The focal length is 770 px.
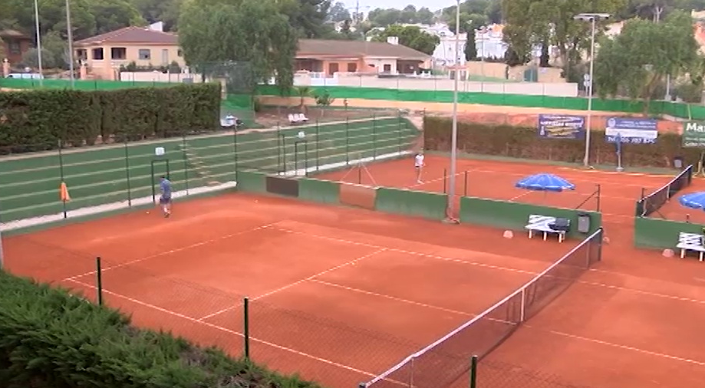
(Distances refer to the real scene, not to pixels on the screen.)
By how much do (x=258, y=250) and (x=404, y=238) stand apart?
4.99m

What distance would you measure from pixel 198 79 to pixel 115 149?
84.2ft

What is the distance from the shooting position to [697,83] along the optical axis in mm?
54560

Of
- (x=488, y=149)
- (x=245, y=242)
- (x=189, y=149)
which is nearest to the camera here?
(x=245, y=242)

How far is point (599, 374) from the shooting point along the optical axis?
46.4ft

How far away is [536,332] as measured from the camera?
1629 cm

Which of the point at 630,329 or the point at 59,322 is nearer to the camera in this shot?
the point at 59,322

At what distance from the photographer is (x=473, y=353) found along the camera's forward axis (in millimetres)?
14521

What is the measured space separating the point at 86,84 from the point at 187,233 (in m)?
42.7

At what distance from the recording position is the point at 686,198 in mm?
24863

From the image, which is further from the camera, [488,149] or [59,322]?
[488,149]

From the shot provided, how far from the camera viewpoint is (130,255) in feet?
74.7

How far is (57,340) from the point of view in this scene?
30.7 ft

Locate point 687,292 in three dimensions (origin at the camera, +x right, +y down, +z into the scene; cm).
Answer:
(853, 251, 1960)

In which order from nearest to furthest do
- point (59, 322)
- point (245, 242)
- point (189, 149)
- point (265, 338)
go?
point (59, 322) → point (265, 338) → point (245, 242) → point (189, 149)

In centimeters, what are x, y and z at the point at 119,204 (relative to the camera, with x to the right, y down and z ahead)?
(-906, 40, 3017)

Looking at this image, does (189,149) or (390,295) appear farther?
(189,149)

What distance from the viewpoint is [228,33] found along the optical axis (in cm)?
5304

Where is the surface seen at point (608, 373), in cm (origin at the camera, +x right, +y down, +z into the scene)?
(471, 331, 1416)

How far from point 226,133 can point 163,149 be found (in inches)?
288

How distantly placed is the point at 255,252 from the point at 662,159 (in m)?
27.5

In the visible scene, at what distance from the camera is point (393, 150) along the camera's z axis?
157ft

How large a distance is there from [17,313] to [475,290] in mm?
12206
